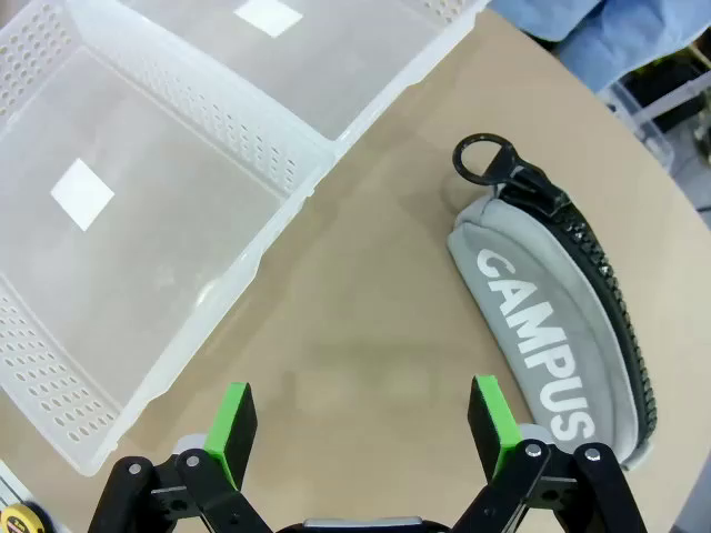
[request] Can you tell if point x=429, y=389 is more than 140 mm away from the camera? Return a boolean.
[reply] true
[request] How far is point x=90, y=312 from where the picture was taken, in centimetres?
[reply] about 24 cm
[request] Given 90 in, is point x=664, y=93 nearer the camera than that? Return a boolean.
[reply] true
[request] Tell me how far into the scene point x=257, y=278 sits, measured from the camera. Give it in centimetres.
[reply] about 26 cm
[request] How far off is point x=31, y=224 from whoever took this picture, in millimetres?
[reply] about 235 mm
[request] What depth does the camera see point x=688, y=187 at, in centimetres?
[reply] about 137 cm
